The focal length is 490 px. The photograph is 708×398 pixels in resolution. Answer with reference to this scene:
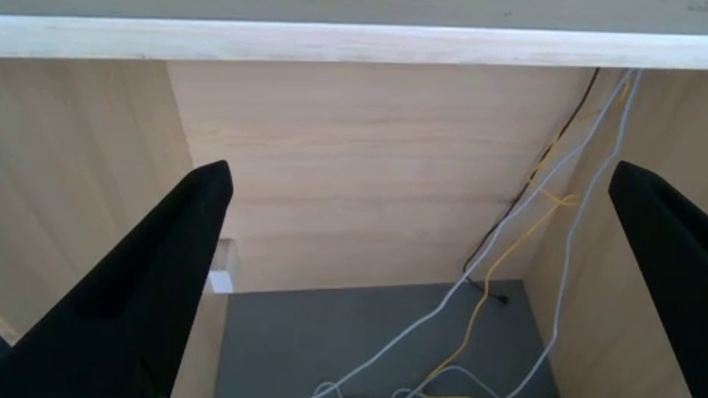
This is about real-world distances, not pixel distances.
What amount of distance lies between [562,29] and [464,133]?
29.00 inches

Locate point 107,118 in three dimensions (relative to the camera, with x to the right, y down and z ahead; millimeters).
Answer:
(-271, -87, 554)

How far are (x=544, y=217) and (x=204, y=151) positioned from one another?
2.414 feet

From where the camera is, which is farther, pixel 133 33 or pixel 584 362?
pixel 584 362

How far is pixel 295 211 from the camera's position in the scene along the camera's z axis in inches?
40.17

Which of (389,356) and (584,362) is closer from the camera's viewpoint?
(584,362)

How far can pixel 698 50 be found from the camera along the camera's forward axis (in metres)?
0.191

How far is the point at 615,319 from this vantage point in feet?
2.948

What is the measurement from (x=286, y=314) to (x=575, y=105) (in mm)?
800

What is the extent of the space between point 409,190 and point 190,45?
0.846 metres

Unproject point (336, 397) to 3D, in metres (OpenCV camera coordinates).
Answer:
(-0.040, 0.446, 1.093)

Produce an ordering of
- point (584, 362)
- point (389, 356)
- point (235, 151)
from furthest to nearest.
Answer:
point (389, 356)
point (584, 362)
point (235, 151)

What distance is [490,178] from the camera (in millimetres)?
997

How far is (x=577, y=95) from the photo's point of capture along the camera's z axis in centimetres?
85.3

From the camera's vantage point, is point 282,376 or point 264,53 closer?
point 264,53

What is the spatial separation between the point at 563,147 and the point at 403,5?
32.81 inches

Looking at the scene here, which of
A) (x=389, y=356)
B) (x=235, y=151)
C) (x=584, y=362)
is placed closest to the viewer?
(x=235, y=151)

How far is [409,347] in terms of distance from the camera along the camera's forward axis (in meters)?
1.161

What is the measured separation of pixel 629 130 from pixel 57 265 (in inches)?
33.63

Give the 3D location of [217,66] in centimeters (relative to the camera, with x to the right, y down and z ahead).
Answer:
(-20.7, -19.9, 75.8)

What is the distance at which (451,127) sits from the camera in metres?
0.892

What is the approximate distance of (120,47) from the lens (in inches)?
7.08

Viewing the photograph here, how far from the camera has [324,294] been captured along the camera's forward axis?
1.236m
